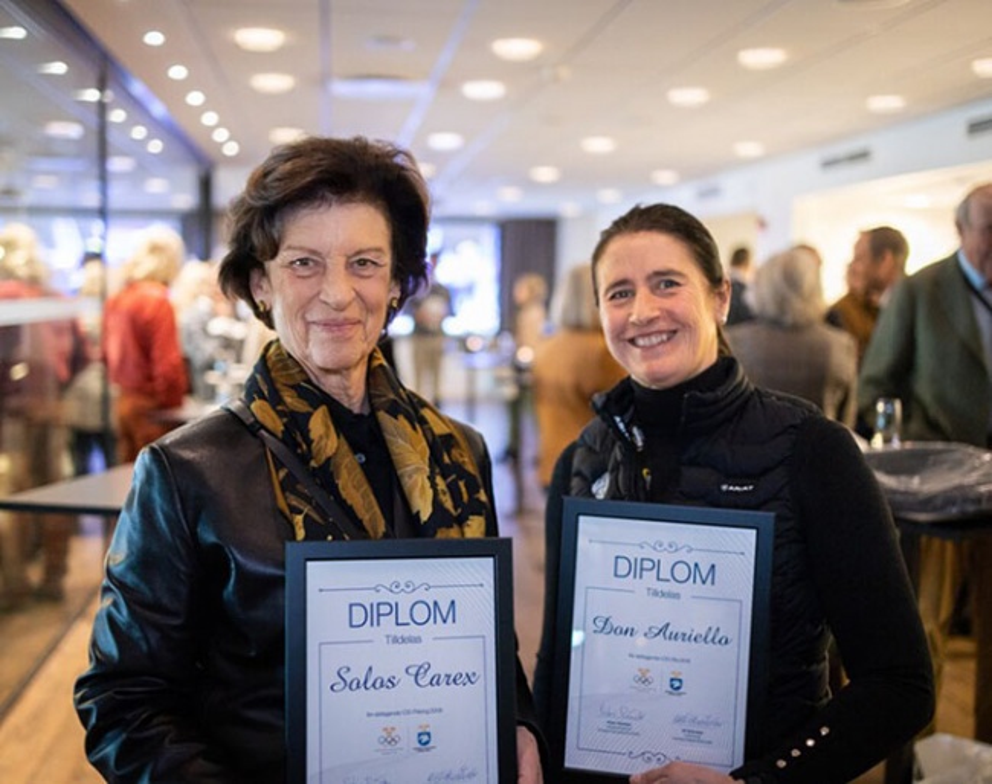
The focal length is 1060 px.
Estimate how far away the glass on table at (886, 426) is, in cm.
344.5
